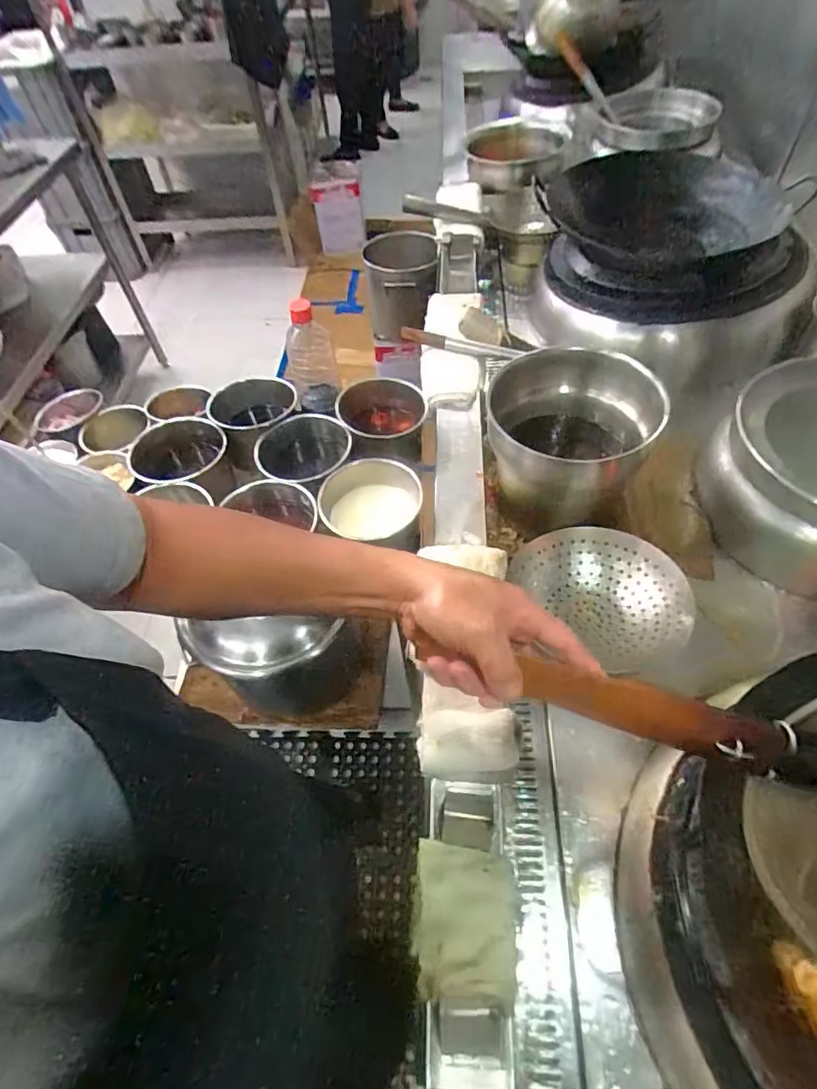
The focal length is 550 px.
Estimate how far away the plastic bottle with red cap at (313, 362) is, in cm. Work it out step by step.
Edge pixels: (297, 298), (320, 413)
Actual size ≈ 19.2 cm
Size in the image = √((320 - 297)² + (413 - 298)²) = 117 px
Depth = focal length · actual size / size in the image = 550 · 19.2 / 117 = 90.3 cm
